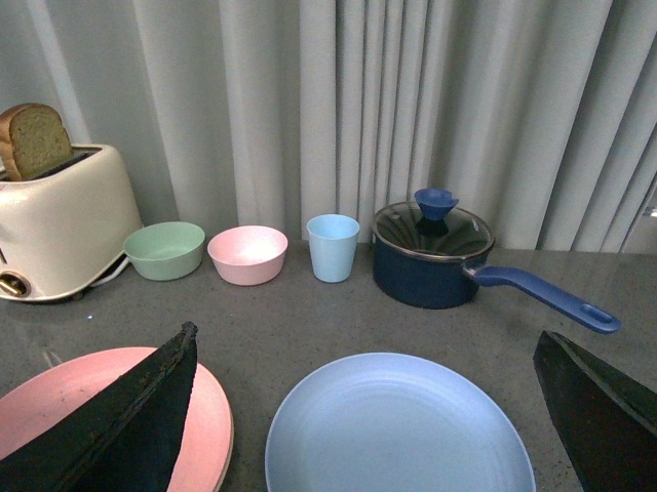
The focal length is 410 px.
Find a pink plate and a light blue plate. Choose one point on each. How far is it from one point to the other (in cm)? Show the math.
Pink plate: pixel (221, 424), depth ≈ 35.9 cm
Light blue plate: pixel (400, 432), depth ≈ 38.3 cm
Difference in the image plane ≈ 16.4 cm
Depth difference = 38.3 - 35.9 = 2.4 cm
Total distance = √(difference in the image plane² + depth difference²) = √(16.4² + 2.4²) = 16.6 cm
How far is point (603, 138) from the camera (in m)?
0.58
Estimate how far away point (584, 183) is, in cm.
62.6
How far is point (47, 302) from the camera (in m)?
0.55
